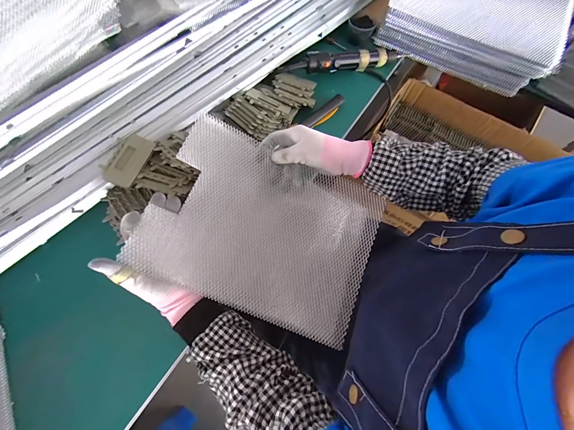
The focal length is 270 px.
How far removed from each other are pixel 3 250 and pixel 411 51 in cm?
84.3

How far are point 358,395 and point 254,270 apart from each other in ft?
0.707

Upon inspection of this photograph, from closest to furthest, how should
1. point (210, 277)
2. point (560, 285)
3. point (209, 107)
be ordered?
point (560, 285)
point (210, 277)
point (209, 107)

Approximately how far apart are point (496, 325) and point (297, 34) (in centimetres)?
60.3

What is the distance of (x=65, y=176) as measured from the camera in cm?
41.3

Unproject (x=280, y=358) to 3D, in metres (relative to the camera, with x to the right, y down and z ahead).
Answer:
(-0.010, 0.202, 0.377)

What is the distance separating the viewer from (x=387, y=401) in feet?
0.738

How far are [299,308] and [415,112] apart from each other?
0.714m

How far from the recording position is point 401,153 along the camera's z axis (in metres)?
0.403

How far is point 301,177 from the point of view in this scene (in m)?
0.444

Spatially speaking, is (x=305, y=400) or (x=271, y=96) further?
(x=271, y=96)

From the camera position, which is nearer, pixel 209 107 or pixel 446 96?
pixel 209 107

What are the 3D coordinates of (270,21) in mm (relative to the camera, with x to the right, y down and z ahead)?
(-34, -396, 546)

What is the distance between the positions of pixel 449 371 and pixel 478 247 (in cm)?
11.1

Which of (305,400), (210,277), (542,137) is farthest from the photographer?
(542,137)

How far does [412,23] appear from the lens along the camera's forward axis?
549mm

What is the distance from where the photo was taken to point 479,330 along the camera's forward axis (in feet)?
0.653

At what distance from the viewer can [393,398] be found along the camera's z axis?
0.731 feet

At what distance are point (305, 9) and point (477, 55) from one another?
0.368 meters

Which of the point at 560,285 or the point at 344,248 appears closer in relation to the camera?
the point at 560,285

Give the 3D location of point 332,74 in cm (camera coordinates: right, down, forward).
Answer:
(10.2, -31.3, 59.4)

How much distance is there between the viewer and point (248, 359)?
0.347 meters

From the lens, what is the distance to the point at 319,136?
0.422m
